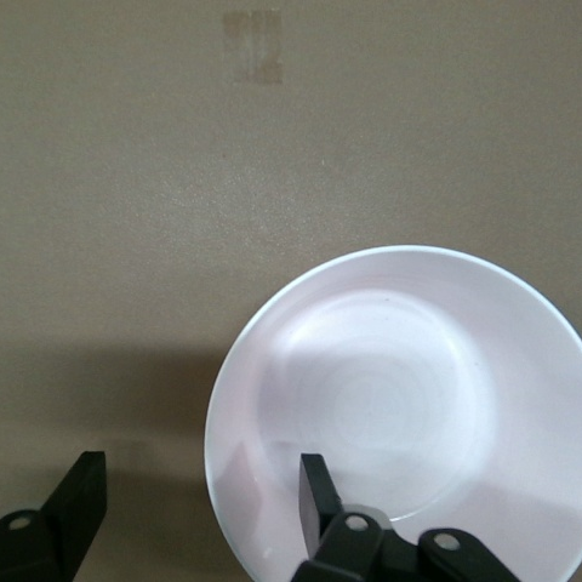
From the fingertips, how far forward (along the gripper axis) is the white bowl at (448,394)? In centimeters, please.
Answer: 1.0 centimeters
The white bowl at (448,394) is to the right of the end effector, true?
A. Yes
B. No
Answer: A.
